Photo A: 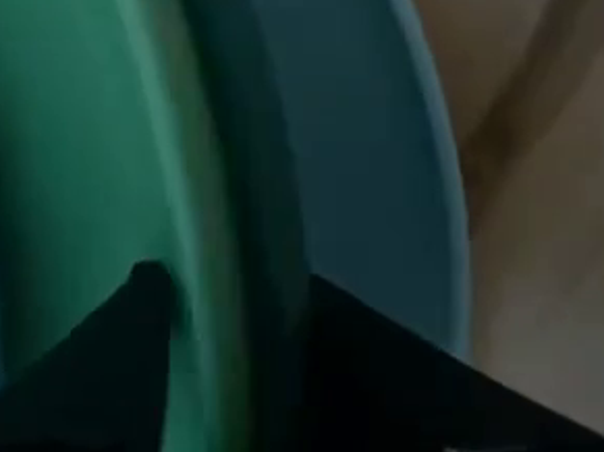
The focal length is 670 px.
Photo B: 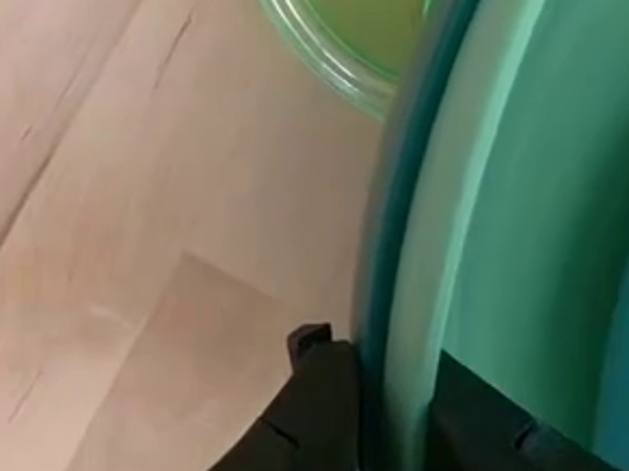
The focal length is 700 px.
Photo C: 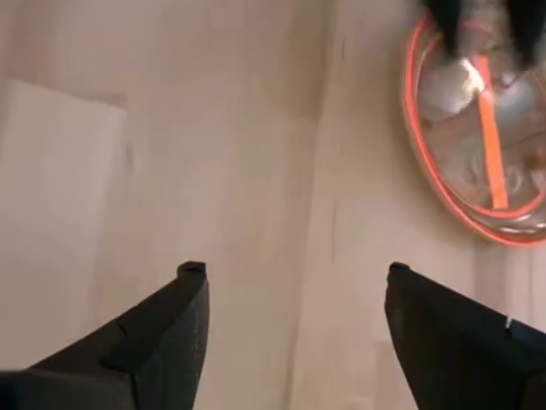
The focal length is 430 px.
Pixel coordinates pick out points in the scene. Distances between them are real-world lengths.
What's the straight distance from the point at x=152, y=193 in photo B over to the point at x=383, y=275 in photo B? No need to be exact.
About 0.14 m, straight-line.
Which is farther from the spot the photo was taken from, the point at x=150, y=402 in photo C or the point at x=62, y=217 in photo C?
Farther: the point at x=62, y=217 in photo C
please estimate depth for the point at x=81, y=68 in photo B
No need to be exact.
Around 0.20 m.
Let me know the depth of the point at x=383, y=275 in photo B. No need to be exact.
Depth: 0.09 m.
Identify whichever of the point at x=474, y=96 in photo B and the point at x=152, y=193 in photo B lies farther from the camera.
I'd go with the point at x=152, y=193 in photo B.
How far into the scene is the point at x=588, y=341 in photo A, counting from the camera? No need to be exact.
0.12 m, roughly.
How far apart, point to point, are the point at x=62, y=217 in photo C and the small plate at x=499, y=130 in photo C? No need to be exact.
0.25 m or so.
